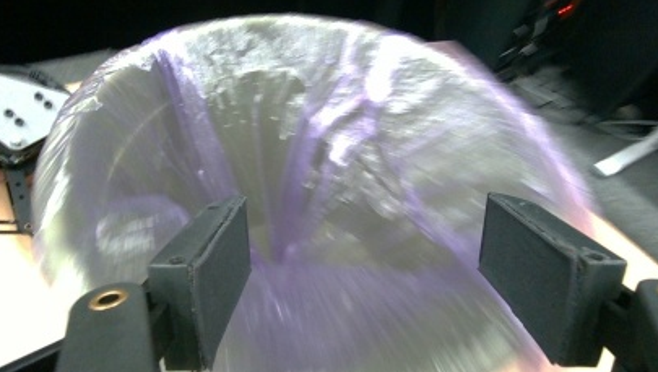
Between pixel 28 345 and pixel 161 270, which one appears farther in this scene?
pixel 28 345

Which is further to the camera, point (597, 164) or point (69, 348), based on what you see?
point (597, 164)

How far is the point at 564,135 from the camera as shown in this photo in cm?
155.4

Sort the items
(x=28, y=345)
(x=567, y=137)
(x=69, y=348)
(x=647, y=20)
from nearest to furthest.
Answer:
(x=69, y=348)
(x=28, y=345)
(x=647, y=20)
(x=567, y=137)

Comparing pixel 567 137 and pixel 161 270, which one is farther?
pixel 567 137

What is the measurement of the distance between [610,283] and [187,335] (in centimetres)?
8.0

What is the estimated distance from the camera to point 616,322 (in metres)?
0.062

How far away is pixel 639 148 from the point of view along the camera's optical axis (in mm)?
1501

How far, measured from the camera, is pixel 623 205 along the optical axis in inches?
52.80

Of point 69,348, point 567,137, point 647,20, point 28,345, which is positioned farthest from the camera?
point 567,137

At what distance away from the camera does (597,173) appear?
56.27 inches

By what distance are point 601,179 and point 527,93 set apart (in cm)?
53.6

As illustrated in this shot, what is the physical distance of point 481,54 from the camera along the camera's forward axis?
1.517 metres

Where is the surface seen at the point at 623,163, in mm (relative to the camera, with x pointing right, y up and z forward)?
(1230, 95, 1449)

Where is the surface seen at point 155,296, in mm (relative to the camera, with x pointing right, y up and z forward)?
(-33, -21, 66)

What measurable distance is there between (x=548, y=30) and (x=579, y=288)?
6.662 ft

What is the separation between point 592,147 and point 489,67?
1.886ft

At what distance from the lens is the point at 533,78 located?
1792 mm

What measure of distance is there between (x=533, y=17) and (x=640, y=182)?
2.737ft

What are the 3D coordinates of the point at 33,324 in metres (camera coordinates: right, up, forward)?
(-0.226, -0.106, 0.271)

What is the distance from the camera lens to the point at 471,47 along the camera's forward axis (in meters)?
1.526

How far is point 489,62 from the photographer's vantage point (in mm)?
1515

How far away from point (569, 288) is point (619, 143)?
198.3 cm
